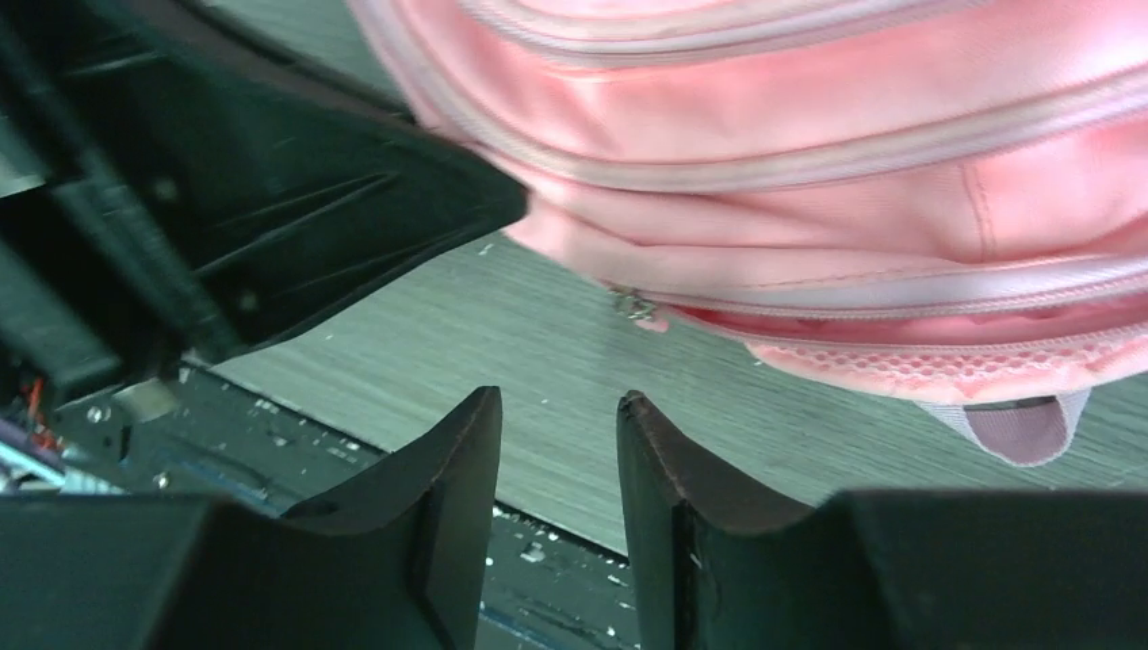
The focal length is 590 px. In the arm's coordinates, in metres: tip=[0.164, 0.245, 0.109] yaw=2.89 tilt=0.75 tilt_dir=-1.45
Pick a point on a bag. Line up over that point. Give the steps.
Bag: at (812, 203)
Spot straight below the gripper: (636, 331)
Offset right in the image ≈ 0.058 m
Offset up in the image ≈ 0.050 m
Image right, in the arm's axes = (cos(yaw), sin(yaw)) = (cos(2.89), sin(2.89)) = (-0.969, 0.249)
Image up, in the arm's axes = (-sin(yaw), cos(yaw)) = (-0.249, -0.969)
Move = offset right × image right + offset up × image up = 0.058 × (-0.969, 0.249) + 0.050 × (-0.249, -0.969) = (-0.069, -0.034) m
New position = tip + move = (0.164, 0.245) + (-0.069, -0.034) = (0.095, 0.211) m
Length of the move = √((-0.069)² + (-0.034)²) = 0.077 m
Lined up before moving (within 0.02 m)? 0.077 ≥ 0.02, so no
